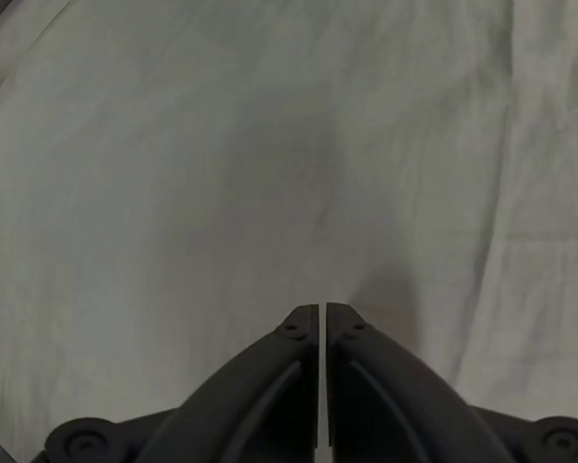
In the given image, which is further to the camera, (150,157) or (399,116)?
(150,157)

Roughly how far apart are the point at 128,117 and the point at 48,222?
3.50 inches

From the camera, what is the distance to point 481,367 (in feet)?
0.345

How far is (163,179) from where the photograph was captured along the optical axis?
170mm

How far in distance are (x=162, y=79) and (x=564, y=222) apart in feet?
0.779

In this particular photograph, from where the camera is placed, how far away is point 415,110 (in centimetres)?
14.0

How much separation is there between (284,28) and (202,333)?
17.5 centimetres

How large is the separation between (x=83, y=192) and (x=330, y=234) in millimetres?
155

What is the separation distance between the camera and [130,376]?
0.144 metres

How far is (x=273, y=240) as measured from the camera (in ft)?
0.469

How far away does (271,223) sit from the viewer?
0.146 meters

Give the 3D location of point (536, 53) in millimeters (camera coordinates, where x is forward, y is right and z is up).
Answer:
(128, 132, 90)

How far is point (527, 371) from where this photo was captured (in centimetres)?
9.9

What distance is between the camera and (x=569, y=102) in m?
0.117

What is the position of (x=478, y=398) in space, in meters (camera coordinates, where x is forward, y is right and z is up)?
(0.102, 0.066, -0.064)

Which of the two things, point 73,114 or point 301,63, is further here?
point 73,114

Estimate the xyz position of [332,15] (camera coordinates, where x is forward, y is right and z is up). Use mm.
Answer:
(173, 25, 130)

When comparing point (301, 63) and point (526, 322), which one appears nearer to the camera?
point (526, 322)

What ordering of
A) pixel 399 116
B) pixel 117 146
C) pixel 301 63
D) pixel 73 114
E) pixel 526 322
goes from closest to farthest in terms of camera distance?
pixel 526 322, pixel 399 116, pixel 301 63, pixel 117 146, pixel 73 114

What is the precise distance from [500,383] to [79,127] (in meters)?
0.284

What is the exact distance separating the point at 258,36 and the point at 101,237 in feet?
0.496

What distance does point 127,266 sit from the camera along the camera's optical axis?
0.161m

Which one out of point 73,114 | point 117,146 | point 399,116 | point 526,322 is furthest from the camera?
point 73,114
